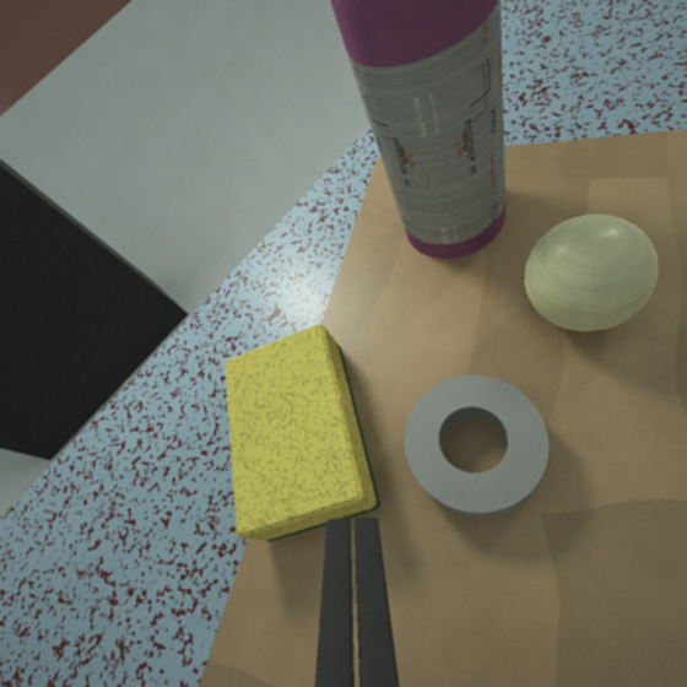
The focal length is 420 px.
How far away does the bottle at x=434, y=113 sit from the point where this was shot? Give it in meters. Approximately 0.19m.
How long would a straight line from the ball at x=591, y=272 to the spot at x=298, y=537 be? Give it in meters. It's about 0.19m.
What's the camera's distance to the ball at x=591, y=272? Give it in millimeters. The ball at x=591, y=272 sits about 183mm away.
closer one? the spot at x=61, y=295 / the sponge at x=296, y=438 The sponge at x=296, y=438 is closest.
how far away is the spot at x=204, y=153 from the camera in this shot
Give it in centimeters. Close to 198cm.
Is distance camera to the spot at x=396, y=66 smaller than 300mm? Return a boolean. true
